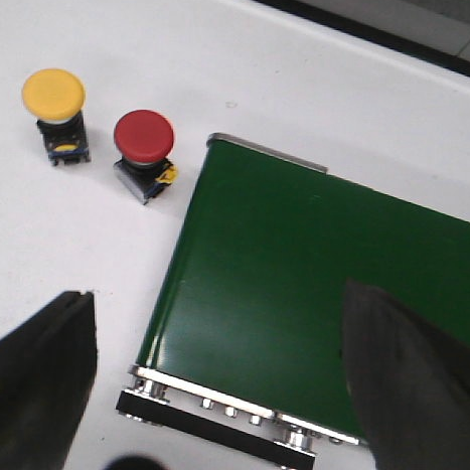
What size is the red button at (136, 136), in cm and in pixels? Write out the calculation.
Real span ~ 3.7 cm
Edge pixels: (114, 136), (173, 136)
Span in the image = 173 - 114 = 59 px
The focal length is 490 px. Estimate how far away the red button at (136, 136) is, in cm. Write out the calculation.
Depth = focal length * real span / span in the image = 490 * 3.7 / 59 = 30.7 cm
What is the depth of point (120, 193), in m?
0.377
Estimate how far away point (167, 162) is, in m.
0.350
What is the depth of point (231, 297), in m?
0.290
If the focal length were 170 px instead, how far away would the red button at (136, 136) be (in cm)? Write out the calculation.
Depth = focal length * real span / span in the image = 170 * 3.7 / 59 = 10.7 cm
